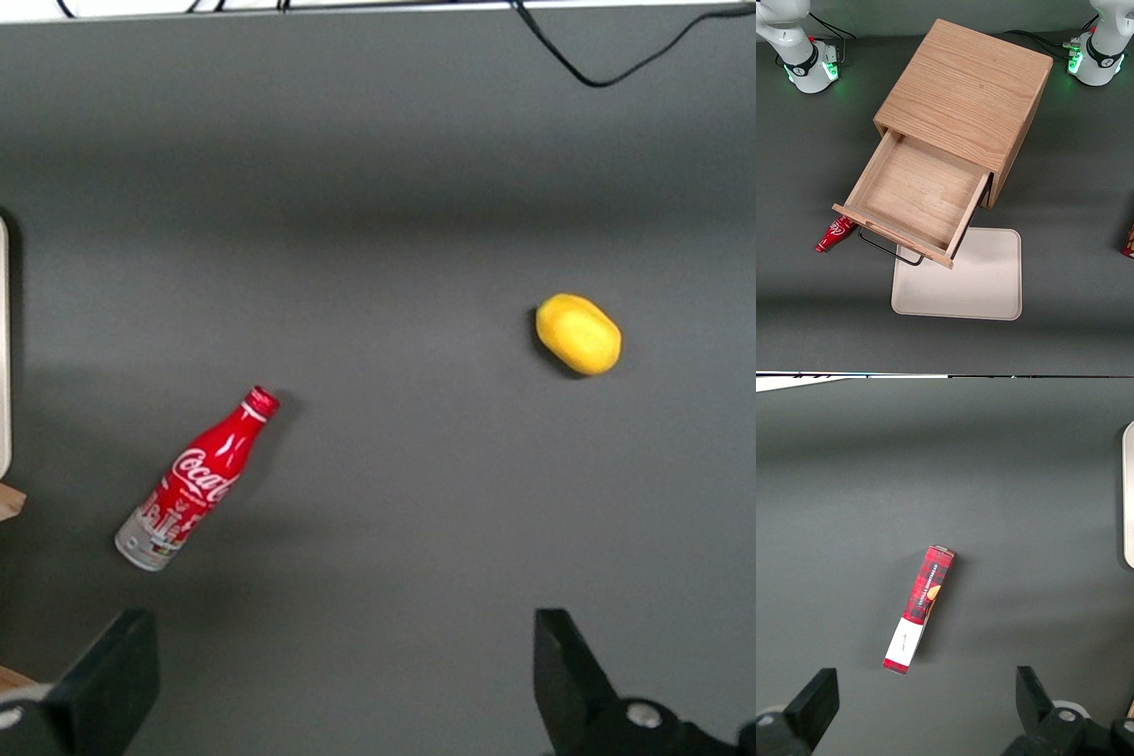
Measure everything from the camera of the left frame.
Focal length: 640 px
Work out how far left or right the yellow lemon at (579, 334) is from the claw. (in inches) Best guess: 7.0 in to the right.
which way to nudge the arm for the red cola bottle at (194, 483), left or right Looks like left.
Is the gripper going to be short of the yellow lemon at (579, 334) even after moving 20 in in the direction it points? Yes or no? No
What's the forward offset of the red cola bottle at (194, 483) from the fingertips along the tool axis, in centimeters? 39.5 cm more.
